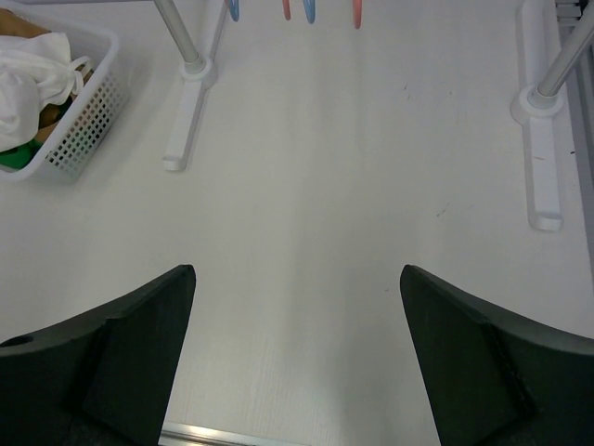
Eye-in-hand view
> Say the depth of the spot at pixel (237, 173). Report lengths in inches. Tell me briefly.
Approximately 21.3 in.
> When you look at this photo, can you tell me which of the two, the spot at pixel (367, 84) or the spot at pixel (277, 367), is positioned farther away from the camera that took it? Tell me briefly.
That's the spot at pixel (367, 84).
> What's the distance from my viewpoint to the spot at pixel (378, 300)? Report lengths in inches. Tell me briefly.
17.9 in from the camera.
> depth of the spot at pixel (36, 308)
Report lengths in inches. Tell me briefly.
20.0 in or so.
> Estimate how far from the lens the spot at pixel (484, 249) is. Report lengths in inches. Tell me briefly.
It's 18.0 in away.
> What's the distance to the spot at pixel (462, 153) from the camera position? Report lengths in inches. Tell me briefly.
Maybe 19.9 in.
